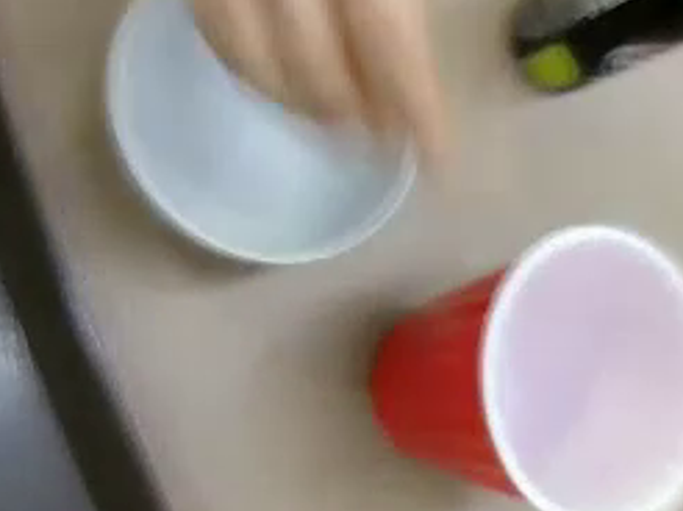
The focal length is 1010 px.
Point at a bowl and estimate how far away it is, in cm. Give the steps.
Pixel: (265, 184)
Opposite edges: (109, 54), (362, 240)
Apparent span = √((362 − 109)² + (240 − 54)²) = 314 px
True span ≈ 10.4 cm
Distance = focal length × true span ÷ apparent span = 1010 × 10.4 ÷ 314 = 33.5 cm
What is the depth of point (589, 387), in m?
0.355
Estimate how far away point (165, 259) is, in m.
0.358
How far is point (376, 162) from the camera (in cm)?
36.6
